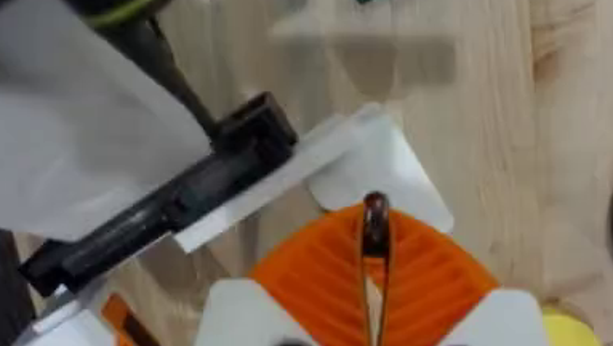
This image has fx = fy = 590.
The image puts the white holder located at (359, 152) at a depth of 0.215 m.
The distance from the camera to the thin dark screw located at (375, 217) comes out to 0.183 m.
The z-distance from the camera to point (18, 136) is 0.142 m.
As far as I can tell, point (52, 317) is 0.230 m from the camera.
